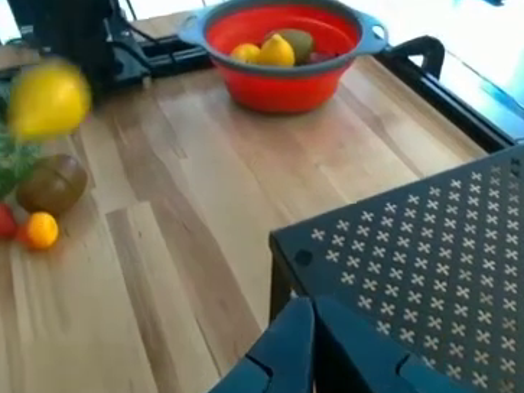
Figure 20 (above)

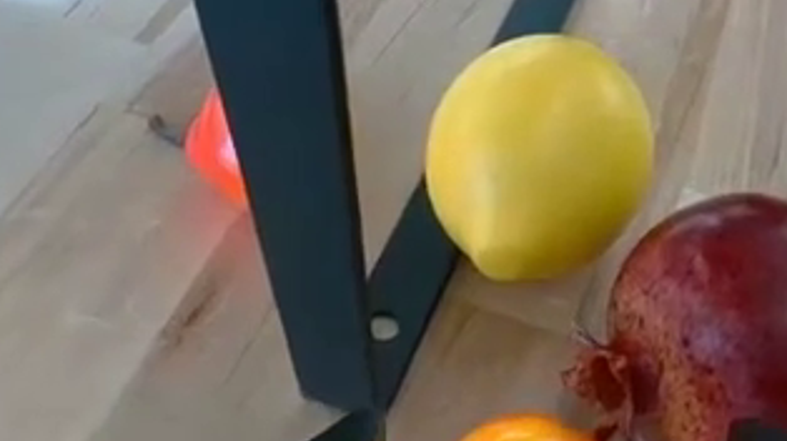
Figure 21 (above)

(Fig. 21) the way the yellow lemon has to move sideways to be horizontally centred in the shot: left.
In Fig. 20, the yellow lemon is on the left.
